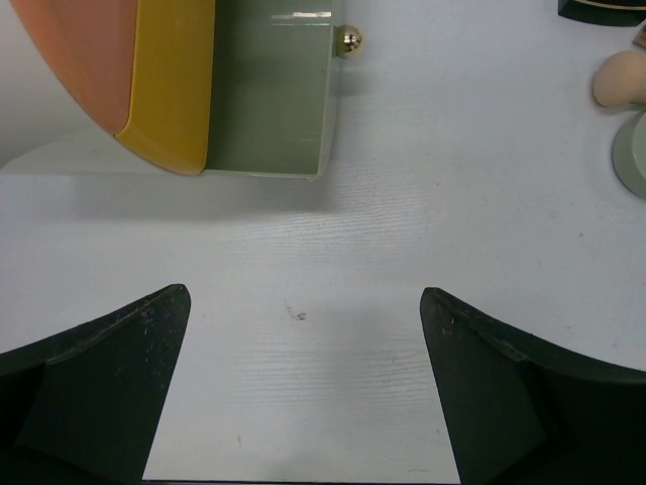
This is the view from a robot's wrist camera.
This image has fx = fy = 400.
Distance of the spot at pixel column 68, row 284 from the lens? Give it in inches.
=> Approximately 14.0 in.
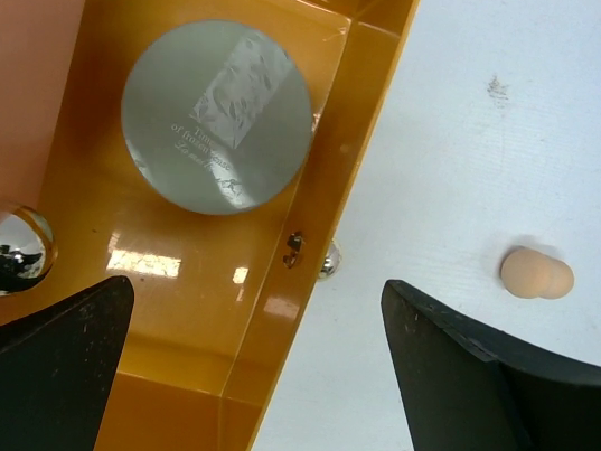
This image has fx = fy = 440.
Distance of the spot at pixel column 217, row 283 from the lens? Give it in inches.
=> Approximately 8.7 in.
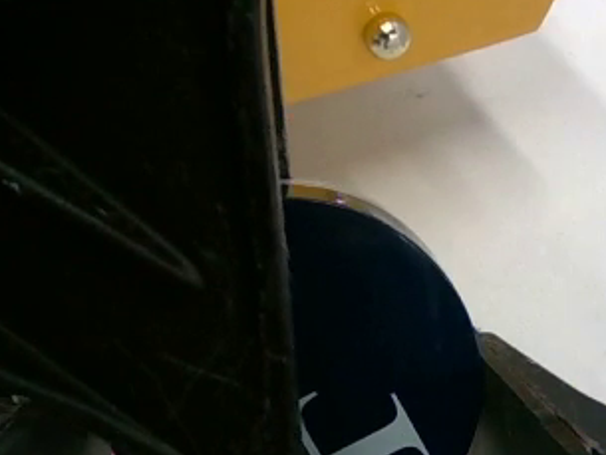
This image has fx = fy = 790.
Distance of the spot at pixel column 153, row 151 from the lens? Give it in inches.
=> Approximately 3.2 in.
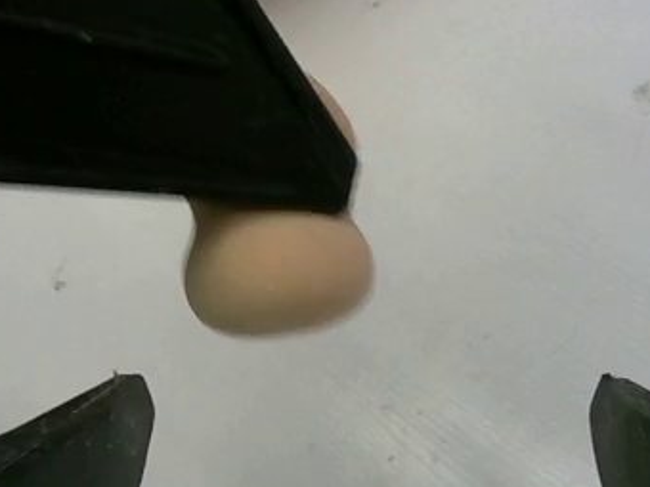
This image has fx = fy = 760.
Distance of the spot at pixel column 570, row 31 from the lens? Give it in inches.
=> Approximately 17.8 in.
